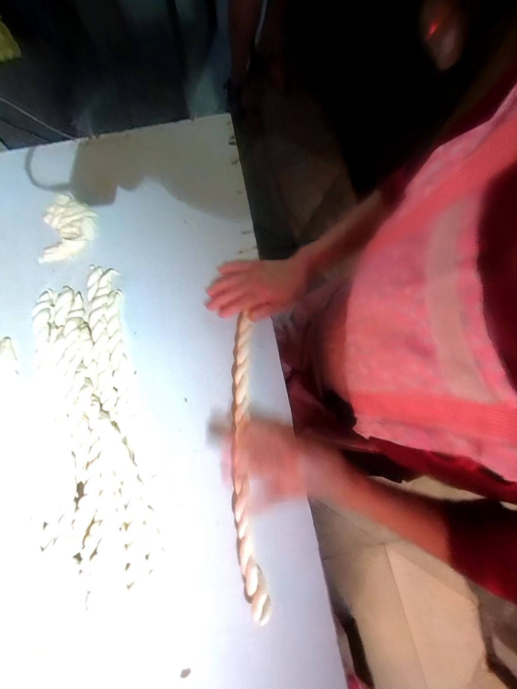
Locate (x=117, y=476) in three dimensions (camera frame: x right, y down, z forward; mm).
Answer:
(-191, 179, 346)

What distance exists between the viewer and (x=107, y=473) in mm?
343

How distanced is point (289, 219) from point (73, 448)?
1.129 metres

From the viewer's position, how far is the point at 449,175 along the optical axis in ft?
0.679

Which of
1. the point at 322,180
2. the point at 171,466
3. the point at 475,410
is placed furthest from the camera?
the point at 322,180

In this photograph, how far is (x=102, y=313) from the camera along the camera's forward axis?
39.1 centimetres

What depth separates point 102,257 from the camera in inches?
16.81

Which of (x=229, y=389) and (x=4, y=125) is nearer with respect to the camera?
(x=229, y=389)

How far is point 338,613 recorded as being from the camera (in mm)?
829

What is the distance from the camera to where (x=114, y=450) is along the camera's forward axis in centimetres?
35.1

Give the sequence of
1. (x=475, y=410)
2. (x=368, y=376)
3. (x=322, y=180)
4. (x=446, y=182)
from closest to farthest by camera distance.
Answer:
(x=475, y=410), (x=446, y=182), (x=368, y=376), (x=322, y=180)

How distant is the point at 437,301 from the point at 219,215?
1.244ft

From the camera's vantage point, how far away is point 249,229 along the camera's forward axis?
0.431 m

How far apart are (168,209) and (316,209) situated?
933mm

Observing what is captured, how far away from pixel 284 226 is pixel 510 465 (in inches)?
46.21

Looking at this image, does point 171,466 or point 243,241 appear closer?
point 171,466

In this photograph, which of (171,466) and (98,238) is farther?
(98,238)

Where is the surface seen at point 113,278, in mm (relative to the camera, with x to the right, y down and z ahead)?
(-239, -109, 420)

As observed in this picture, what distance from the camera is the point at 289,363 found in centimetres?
53.5

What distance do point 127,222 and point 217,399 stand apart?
338 millimetres

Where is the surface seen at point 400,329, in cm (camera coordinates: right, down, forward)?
(13.3, -1.4, 23.9)

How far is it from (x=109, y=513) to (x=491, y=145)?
524mm

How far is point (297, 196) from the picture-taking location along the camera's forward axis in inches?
42.20
